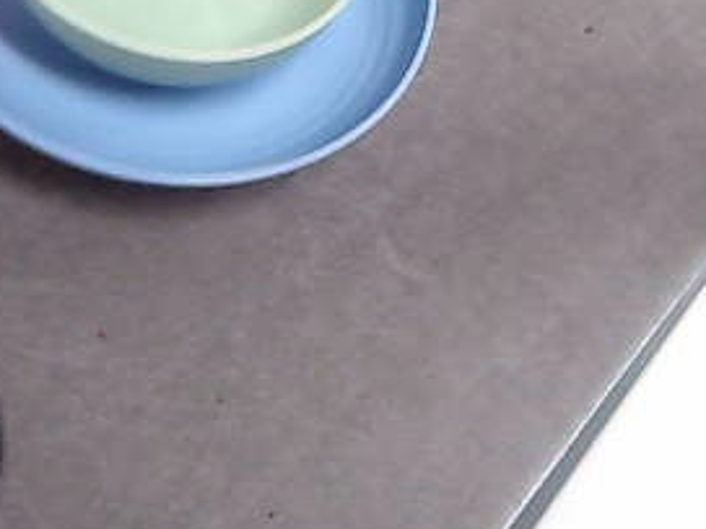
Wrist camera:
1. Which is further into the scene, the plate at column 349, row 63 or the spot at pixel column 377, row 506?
The plate at column 349, row 63.
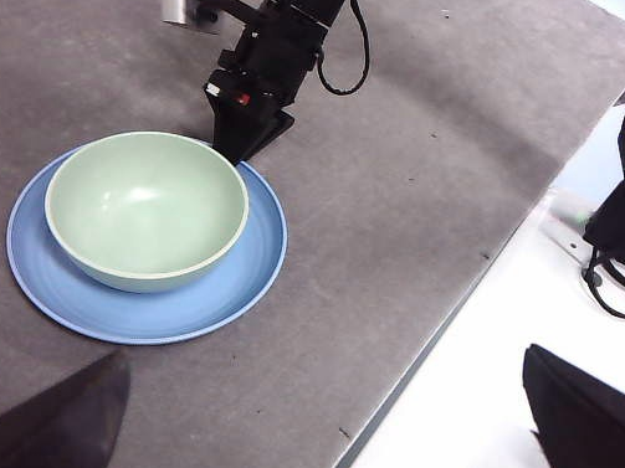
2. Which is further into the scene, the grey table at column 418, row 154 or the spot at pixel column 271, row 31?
The grey table at column 418, row 154.
